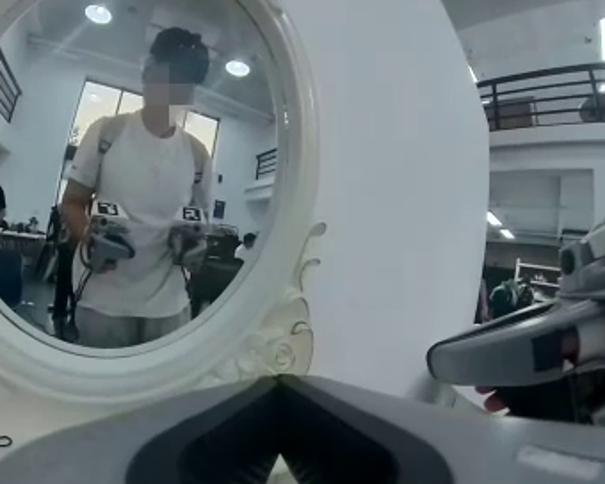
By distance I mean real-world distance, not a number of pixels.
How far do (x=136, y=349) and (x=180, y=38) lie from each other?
448mm

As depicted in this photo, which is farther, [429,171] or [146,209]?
[429,171]

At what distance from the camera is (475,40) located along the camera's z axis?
11.126ft

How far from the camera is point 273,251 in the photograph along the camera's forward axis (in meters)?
0.397

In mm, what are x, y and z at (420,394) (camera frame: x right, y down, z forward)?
(490, 608, 973)

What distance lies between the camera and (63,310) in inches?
9.66

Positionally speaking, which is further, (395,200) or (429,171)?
(429,171)

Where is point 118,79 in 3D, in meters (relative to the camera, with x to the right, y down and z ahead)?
(-0.233, -0.216, 0.271)

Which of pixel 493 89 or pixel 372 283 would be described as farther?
pixel 493 89

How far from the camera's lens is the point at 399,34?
67.5 centimetres

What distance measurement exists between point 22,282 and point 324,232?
0.438 meters

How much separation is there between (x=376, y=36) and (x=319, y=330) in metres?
0.712

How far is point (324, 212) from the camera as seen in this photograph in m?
0.498

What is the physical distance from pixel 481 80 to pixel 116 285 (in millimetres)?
4583

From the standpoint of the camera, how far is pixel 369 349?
658mm

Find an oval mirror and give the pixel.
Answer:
(130, 152)

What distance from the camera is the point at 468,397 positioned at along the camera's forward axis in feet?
2.417

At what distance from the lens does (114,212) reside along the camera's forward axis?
0.289 meters
